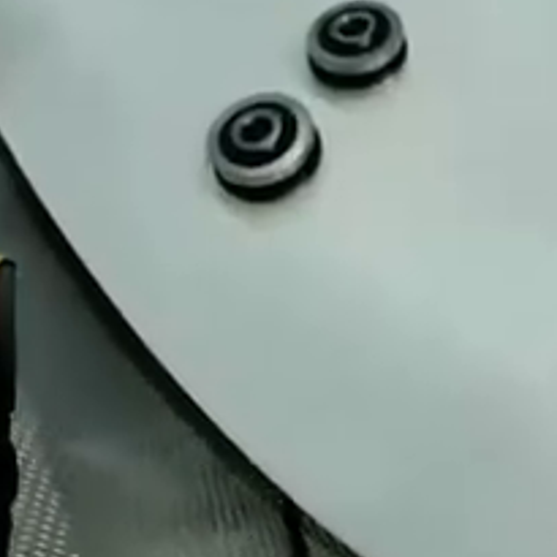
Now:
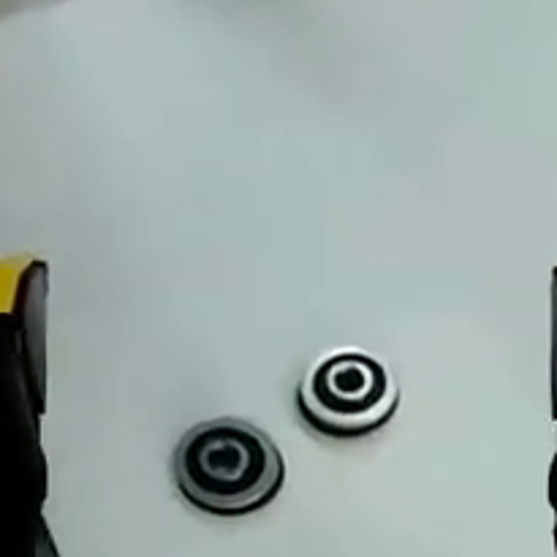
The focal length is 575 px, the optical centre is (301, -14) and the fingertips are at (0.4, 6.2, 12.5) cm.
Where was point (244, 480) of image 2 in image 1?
[278, 147]
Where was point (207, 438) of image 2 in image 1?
[237, 117]
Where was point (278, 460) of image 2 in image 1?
[309, 123]
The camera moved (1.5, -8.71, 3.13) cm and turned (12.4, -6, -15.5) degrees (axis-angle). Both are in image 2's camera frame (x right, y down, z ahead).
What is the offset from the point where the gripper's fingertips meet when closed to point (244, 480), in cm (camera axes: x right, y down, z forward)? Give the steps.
Same point in image 1: (278, 147)
Lens distortion: too large to triangulate
Depth ≈ 15.6 cm
Right of the camera ≈ -2.1 cm
Down from the camera ≈ 18.6 cm
From the fingertips = (right, down, depth) − fingertips = (-2.1, 18.6, 15.6) − (0.4, 6.2, 12.5) = (-2.5, 12.4, 3.1) cm
Between the fingers? no
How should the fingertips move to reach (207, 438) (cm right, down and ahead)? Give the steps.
Same point in image 1: (237, 117)
Lens distortion: too large to triangulate
Depth ≈ 17.3 cm
Right of the camera ≈ -3.7 cm
Down from the camera ≈ 17.9 cm
From the fingertips = (right, down, depth) − fingertips = (-3.7, 17.9, 17.3) − (0.4, 6.2, 12.5) = (-4.1, 11.7, 4.8) cm
Between the fingers? no
